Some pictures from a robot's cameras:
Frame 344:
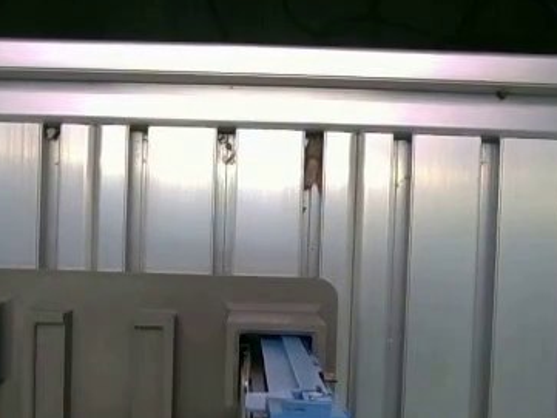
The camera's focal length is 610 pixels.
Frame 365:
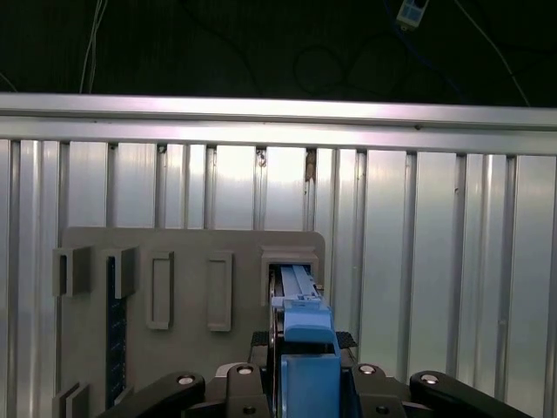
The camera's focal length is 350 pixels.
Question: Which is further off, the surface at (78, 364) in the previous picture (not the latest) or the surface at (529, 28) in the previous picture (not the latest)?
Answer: The surface at (529, 28) in the previous picture (not the latest)

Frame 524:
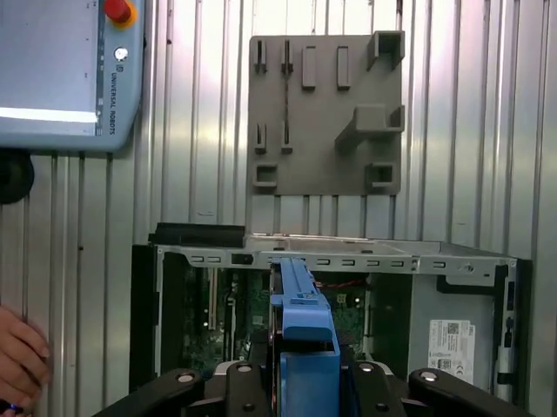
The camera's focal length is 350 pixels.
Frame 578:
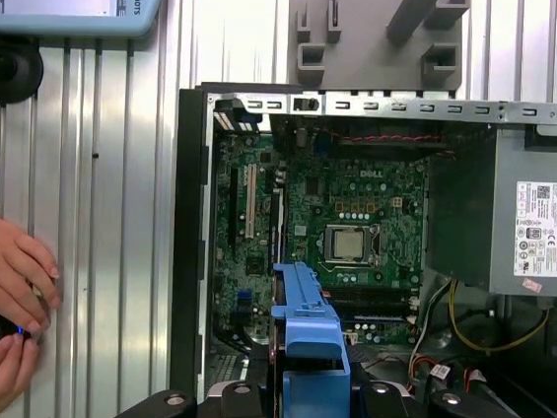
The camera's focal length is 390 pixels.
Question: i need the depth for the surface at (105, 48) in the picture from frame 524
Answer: 0.442 m

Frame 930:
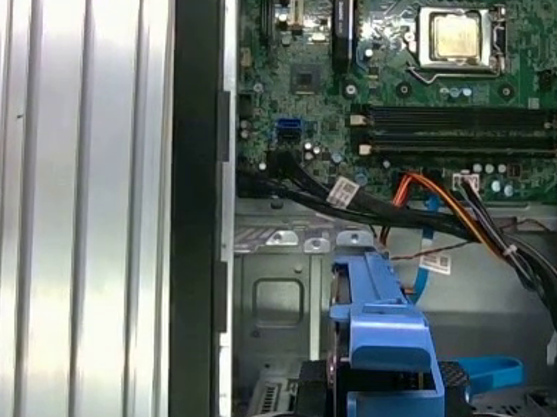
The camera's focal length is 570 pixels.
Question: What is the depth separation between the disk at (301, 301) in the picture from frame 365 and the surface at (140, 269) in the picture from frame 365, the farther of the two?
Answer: 0.118 m

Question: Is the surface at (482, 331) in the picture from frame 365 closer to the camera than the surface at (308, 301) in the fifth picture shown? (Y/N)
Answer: Y

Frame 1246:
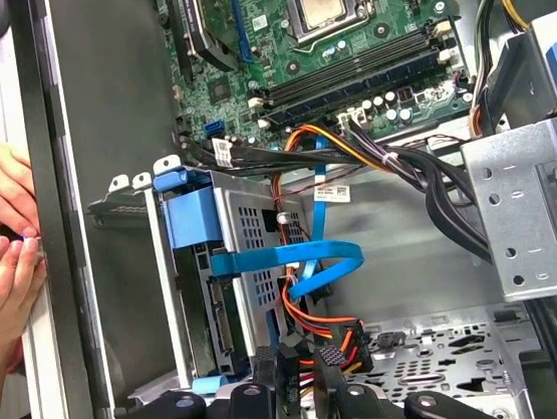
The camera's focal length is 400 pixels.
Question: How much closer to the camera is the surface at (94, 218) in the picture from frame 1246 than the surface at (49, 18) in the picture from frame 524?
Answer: 0.192 m

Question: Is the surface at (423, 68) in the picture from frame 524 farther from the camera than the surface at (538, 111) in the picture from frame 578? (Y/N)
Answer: Y

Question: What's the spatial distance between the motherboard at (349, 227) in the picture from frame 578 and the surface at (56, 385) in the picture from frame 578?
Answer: 0.423 m

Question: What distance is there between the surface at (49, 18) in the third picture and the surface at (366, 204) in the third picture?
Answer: 0.491 m

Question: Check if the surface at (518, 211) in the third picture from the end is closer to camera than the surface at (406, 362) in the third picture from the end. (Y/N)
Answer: Y

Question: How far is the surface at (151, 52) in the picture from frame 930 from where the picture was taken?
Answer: 0.436 m

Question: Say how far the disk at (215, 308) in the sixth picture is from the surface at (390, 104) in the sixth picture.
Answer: 0.204 m

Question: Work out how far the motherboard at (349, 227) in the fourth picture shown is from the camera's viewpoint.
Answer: 0.462 m

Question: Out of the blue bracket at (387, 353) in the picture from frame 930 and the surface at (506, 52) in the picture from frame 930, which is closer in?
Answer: The blue bracket at (387, 353) in the picture from frame 930

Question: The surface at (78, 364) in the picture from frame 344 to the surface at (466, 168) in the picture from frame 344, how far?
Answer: 0.197 m

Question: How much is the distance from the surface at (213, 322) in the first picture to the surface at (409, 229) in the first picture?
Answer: 0.098 m

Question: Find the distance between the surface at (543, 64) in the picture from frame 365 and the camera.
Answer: 1.090 m

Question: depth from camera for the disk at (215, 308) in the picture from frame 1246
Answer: 0.205 m

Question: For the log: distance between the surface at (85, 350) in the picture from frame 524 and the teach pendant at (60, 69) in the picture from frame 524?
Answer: 0.393 m

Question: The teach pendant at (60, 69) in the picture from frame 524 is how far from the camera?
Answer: 0.451 m

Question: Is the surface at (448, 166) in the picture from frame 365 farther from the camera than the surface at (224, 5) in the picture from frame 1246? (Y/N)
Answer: N

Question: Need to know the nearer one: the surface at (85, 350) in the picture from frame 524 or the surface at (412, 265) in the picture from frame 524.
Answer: The surface at (412, 265) in the picture from frame 524

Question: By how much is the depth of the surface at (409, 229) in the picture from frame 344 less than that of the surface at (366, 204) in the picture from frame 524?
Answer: 0.197 m

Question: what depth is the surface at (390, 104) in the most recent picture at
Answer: 0.306 m

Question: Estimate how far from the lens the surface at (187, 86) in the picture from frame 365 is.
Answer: 1.103 m

